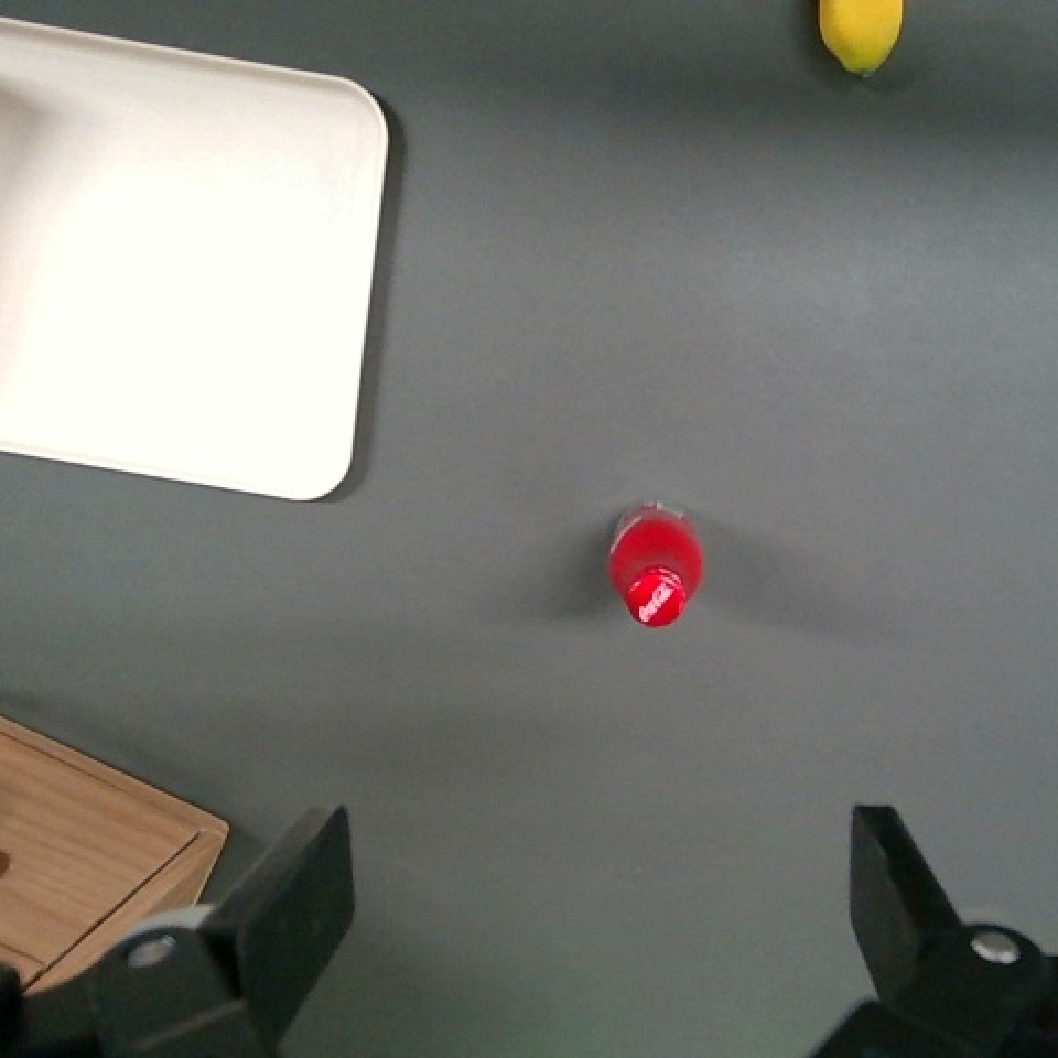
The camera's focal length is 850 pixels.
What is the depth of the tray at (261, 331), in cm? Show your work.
Actual span ≈ 27.1 cm
Edge pixels: (102, 469), (171, 49)
Apparent span = √((171 - 102)² + (469 - 49)²) = 426 px
Distance from the camera = focal length × actual span / apparent span = 850 × 27.1 / 426 = 54.1 cm
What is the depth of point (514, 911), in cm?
61.0
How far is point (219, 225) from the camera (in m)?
0.540
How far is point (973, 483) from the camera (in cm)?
57.2
